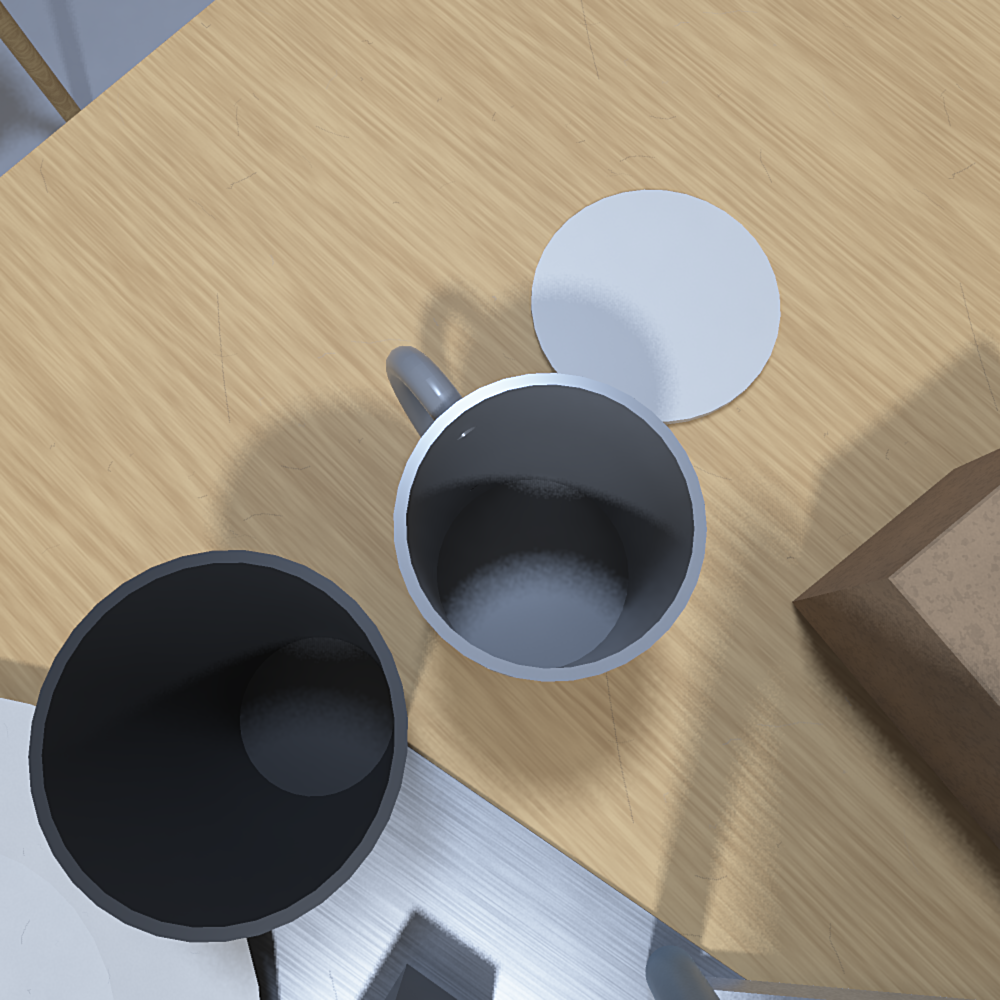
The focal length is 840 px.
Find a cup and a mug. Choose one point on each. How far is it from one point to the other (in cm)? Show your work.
Cup: at (218, 746), depth ≈ 27.1 cm
Mug: at (543, 520), depth ≈ 30.7 cm
Difference in the image plane ≈ 12.9 cm
Depth difference = 30.7 - 27.1 = 3.6 cm
Straight-line distance = √(difference in the image plane² + depth difference²) = √(12.9² + 3.6²) = 13.4 cm
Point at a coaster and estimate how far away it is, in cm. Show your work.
Position in the image: (657, 302)
Edge pixels: (546, 247), (771, 352)
Size in the image = √((771 - 546)² + (352 - 247)²) = 248 px
Actual size ≈ 9.6 cm
Distance = focal length × actual size / size in the image = 840 × 9.6 / 248 = 32.5 cm
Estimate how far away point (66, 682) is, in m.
0.194
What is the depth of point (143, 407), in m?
0.320
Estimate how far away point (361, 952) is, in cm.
27.9
